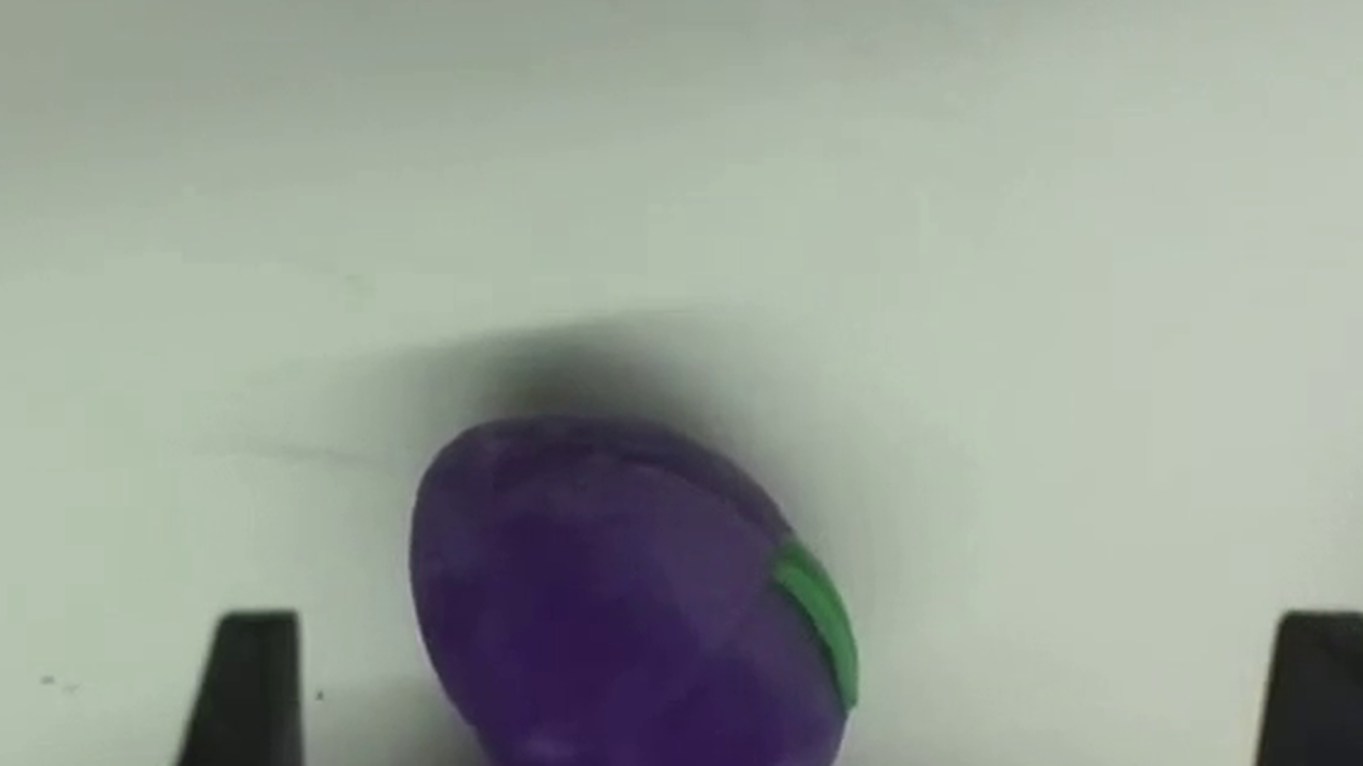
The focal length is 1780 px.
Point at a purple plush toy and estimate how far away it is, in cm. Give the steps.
Location: (624, 597)
Endpoints: (468, 723), (790, 528)
Size in the image = √((790 − 468)² + (723 − 528)²) = 376 px
True size ≈ 6.5 cm
Depth = focal length × true size ÷ size in the image = 1780 × 6.5 ÷ 376 = 30.8 cm
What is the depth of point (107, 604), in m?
0.380
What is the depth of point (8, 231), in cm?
36.0
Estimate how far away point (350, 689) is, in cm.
37.6
